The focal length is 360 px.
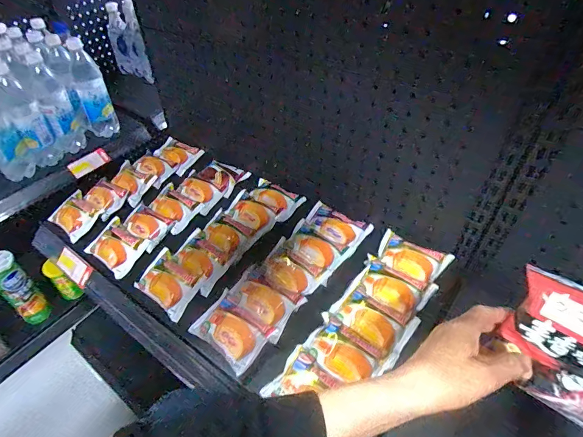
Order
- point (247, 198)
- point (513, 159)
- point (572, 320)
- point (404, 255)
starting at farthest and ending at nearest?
point (247, 198)
point (404, 255)
point (513, 159)
point (572, 320)

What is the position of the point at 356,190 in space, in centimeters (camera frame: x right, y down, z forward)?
(10.7, -4.8, 62.8)

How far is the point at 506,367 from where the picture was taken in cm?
33.9

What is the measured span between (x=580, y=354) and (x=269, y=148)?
53.4 cm

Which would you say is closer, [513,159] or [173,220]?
[513,159]

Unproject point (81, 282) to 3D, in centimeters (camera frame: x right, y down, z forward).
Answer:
(-36.0, 11.0, 59.1)

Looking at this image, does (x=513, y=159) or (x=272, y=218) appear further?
(x=272, y=218)

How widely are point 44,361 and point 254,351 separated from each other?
2.299 feet

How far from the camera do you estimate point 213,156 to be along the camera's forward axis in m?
0.764

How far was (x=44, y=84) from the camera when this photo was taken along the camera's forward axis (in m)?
0.700

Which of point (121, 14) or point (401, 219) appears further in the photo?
point (121, 14)

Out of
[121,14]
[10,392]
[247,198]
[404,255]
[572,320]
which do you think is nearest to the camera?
[572,320]

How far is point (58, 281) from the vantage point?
0.810 metres

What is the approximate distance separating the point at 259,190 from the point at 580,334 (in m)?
0.499

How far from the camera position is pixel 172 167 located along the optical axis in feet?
2.416

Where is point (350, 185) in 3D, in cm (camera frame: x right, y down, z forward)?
(9.8, -5.6, 63.3)

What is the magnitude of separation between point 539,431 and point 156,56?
32.13 inches

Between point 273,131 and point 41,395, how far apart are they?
85.4 centimetres

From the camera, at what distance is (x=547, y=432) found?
41.7cm

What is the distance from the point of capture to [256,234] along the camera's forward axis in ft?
1.980

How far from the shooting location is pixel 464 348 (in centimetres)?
34.7

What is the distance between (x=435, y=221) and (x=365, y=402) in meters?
0.318

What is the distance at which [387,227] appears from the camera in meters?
0.620
